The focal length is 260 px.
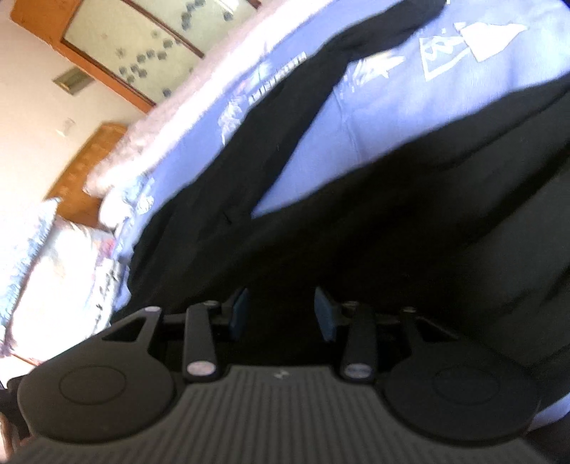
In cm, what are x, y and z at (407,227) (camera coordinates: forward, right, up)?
(15.4, 7.9, 0.5)

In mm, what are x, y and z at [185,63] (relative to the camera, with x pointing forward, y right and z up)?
(2006, -860, 1573)

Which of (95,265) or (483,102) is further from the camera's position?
(95,265)

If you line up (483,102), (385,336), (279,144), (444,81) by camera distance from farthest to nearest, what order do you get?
(279,144) → (444,81) → (483,102) → (385,336)

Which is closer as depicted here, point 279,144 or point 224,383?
point 224,383

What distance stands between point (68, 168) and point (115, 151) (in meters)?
0.348

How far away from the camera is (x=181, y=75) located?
6.858 ft

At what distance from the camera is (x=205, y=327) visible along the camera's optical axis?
0.078 meters

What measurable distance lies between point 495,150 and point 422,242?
8.1 centimetres

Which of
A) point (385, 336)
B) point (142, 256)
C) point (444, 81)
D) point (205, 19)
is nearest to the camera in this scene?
point (385, 336)

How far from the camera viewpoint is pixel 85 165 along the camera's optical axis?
1.356 m

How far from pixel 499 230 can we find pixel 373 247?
3.19 inches

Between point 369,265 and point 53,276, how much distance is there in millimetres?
1035

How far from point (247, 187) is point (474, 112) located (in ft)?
0.773

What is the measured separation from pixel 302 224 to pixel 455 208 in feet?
0.348

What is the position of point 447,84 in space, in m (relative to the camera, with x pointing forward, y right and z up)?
(0.170, 0.143, 0.129)

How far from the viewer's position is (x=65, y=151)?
133.8 cm

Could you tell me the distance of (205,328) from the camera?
7.8cm

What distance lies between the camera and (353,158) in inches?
8.53

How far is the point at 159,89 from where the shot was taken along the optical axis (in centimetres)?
214.8

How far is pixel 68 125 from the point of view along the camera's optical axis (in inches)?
56.03

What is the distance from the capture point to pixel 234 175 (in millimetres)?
321

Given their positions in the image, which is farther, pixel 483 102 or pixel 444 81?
pixel 444 81
